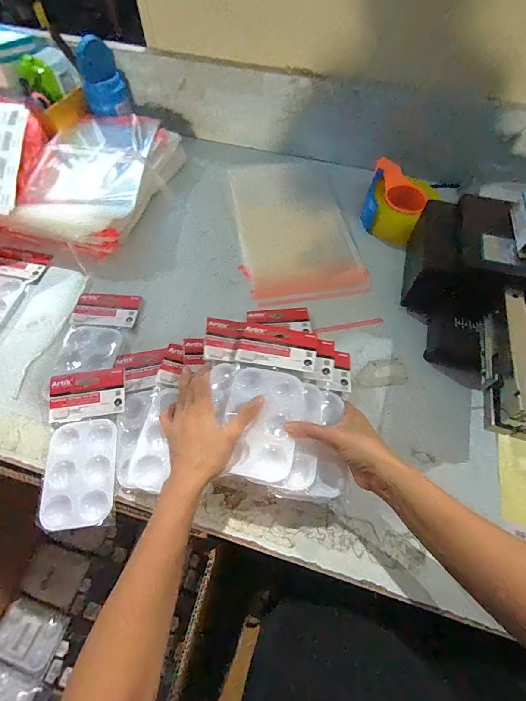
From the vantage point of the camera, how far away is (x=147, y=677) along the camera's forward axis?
0.258 meters

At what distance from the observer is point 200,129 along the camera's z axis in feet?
2.510

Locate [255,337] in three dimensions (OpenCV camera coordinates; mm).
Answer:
(-11, -17, 436)

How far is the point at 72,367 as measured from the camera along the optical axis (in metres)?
0.469

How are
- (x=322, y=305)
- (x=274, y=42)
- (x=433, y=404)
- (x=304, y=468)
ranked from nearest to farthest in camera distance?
(x=304, y=468)
(x=433, y=404)
(x=322, y=305)
(x=274, y=42)

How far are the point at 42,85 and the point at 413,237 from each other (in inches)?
30.05

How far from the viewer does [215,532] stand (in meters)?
0.391

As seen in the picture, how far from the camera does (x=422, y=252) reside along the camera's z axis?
0.525 meters

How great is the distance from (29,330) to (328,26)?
0.706 m

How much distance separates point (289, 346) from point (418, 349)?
22.1cm

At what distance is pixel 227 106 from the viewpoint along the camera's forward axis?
2.331 feet

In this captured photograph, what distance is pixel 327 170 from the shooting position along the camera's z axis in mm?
737

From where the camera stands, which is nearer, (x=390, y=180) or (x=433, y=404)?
(x=433, y=404)

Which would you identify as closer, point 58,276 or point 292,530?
point 292,530

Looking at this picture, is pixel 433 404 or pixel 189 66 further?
pixel 189 66

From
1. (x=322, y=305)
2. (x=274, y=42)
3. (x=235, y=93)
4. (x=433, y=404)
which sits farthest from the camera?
(x=235, y=93)

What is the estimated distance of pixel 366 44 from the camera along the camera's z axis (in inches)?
22.21

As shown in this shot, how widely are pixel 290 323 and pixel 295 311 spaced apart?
26 mm

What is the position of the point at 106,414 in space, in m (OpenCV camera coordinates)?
(-0.207, 0.085, 0.437)

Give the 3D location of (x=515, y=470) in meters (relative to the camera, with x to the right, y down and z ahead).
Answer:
(0.327, 0.155, 0.428)

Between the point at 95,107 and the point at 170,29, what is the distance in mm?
223

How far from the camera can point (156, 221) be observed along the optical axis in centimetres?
63.6

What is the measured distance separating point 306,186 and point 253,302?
12.94 inches
